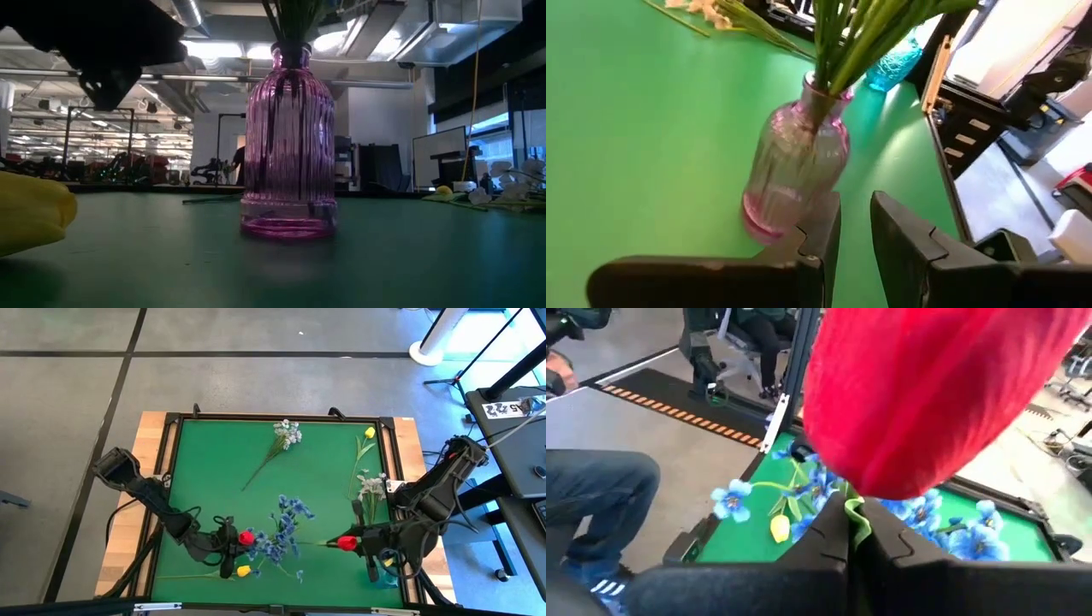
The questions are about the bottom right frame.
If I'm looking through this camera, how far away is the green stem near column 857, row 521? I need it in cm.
8.3 centimeters
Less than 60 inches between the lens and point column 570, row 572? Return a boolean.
True
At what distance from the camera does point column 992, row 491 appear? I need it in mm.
775 millimeters
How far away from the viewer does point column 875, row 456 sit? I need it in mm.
74 millimeters
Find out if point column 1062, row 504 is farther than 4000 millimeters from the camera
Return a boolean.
False
